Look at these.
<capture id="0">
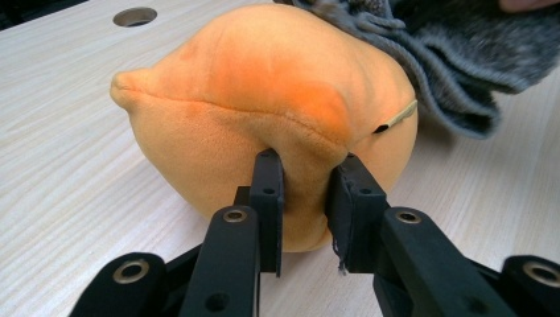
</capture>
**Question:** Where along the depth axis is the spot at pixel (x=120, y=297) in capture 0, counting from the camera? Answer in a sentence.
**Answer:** The spot at pixel (x=120, y=297) in capture 0 sits 5.2 cm from the camera.

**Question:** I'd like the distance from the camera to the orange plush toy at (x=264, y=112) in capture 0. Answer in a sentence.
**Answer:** From the lens, the orange plush toy at (x=264, y=112) in capture 0 is about 9.1 cm away.

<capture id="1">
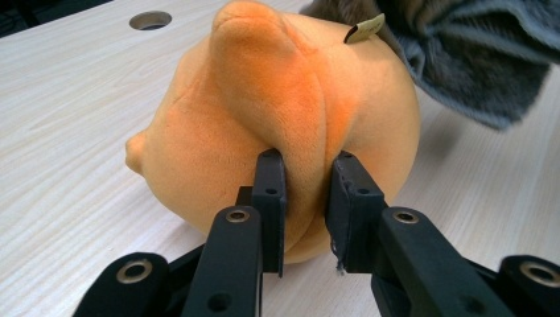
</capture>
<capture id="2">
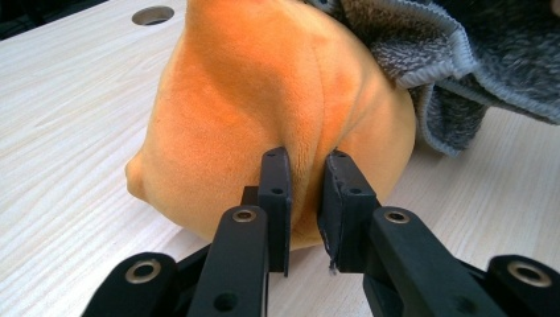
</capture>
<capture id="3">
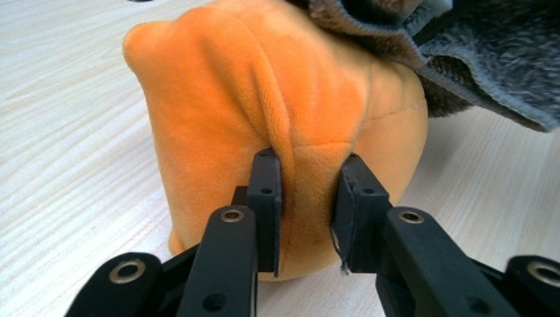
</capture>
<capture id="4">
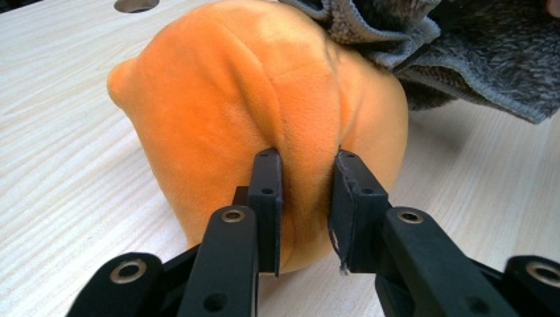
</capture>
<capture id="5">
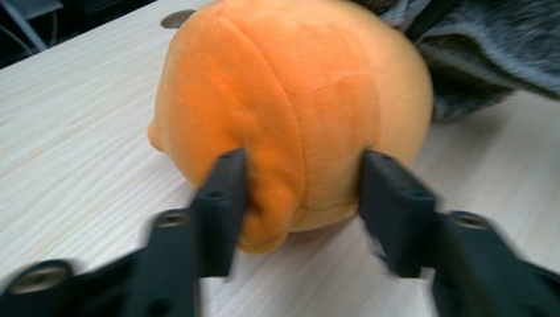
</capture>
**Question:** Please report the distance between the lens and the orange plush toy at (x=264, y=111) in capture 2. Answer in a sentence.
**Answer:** In camera coordinates, the orange plush toy at (x=264, y=111) in capture 2 has a depth of 10.0 cm.

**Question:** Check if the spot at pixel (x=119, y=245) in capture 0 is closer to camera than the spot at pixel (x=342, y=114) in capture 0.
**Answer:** no

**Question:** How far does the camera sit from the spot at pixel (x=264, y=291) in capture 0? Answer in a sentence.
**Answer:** The range from the camera to the spot at pixel (x=264, y=291) in capture 0 is 15.0 cm.

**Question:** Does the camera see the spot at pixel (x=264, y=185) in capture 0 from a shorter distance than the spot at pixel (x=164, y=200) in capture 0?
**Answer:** yes

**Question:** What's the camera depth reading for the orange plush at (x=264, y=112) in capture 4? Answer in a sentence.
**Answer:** Along the camera's viewing axis, the orange plush at (x=264, y=112) in capture 4 is 9.3 cm out.

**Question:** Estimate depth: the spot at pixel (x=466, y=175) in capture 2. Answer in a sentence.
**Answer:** The picture puts the spot at pixel (x=466, y=175) in capture 2 at a depth of 19.3 cm.

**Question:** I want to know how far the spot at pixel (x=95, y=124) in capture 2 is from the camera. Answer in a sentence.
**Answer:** Relative to the camera, the spot at pixel (x=95, y=124) in capture 2 sits at a depth of 22.9 cm.

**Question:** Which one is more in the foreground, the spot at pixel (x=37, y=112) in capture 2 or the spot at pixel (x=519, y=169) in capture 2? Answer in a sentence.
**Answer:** Of the spot at pixel (x=37, y=112) in capture 2 and the spot at pixel (x=519, y=169) in capture 2, the lower depth value goes to the spot at pixel (x=519, y=169) in capture 2.

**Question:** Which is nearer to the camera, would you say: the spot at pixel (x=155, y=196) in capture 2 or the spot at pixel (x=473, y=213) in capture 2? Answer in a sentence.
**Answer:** Of the spot at pixel (x=155, y=196) in capture 2 and the spot at pixel (x=473, y=213) in capture 2, the one in front from the camera's view is the spot at pixel (x=155, y=196) in capture 2.

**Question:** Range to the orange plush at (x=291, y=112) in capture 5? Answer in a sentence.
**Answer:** The orange plush at (x=291, y=112) in capture 5 has a depth from the camera of 10.3 cm.

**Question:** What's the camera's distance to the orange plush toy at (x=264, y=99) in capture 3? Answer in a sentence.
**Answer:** The depth of the orange plush toy at (x=264, y=99) in capture 3 is 8.9 cm.

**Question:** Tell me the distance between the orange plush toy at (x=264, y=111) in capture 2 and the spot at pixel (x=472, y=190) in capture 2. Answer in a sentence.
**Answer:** The real-world distance between the orange plush toy at (x=264, y=111) in capture 2 and the spot at pixel (x=472, y=190) in capture 2 is approximately 16.0 cm.

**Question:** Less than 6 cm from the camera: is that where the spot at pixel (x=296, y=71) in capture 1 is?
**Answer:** no

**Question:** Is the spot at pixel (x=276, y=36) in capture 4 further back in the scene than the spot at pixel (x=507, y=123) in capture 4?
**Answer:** no

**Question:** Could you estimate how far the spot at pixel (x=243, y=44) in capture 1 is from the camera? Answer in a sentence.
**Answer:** In camera coordinates, the spot at pixel (x=243, y=44) in capture 1 has a depth of 8.8 cm.

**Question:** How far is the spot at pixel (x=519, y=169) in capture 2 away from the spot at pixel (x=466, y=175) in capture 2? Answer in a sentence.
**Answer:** Measured point to point, the spot at pixel (x=519, y=169) in capture 2 and the spot at pixel (x=466, y=175) in capture 2 are 3.8 cm apart.

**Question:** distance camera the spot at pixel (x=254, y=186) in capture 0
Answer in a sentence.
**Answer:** The spot at pixel (x=254, y=186) in capture 0 has a depth from the camera of 7.9 cm.

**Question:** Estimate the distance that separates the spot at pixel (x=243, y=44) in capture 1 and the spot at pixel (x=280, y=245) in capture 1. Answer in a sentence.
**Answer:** The direct distance between the spot at pixel (x=243, y=44) in capture 1 and the spot at pixel (x=280, y=245) in capture 1 works out to 6.1 cm.

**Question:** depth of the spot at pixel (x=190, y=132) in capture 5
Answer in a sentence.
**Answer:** Measured from the camera, the spot at pixel (x=190, y=132) in capture 5 is 11.0 cm away.

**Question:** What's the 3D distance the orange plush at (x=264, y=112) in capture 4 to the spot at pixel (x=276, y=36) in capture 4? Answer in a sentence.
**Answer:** The straight-line distance between the orange plush at (x=264, y=112) in capture 4 and the spot at pixel (x=276, y=36) in capture 4 is 2.5 cm.

